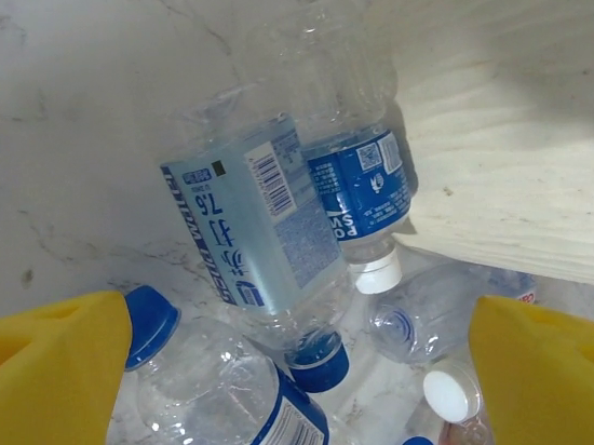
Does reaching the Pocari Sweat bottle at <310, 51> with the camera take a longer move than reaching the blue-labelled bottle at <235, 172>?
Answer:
yes
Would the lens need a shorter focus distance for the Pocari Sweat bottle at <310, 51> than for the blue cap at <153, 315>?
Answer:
no
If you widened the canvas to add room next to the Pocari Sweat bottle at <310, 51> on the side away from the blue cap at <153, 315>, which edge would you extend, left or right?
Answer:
right
